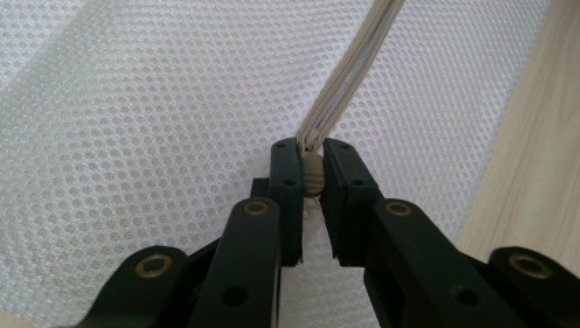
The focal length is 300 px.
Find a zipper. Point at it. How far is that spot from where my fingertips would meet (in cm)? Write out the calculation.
Where the fingertips would meet: pixel (316, 169), depth ≈ 11.2 cm
Zipper: pixel (341, 85), depth ≈ 14.1 cm
Ahead = object depth - fingertip depth = 14.1 - 11.2 = 2.9 cm
Right of the fingertips ≈ 1.4 cm
Down from the fingertips ≈ -3.9 cm
Total distance = √(ahead² + right² + down²) = √(2.9² + 1.4² + (-3.9)²) = 5.1 cm
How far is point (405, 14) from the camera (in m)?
0.156
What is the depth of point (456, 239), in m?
0.135
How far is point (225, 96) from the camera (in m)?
0.132
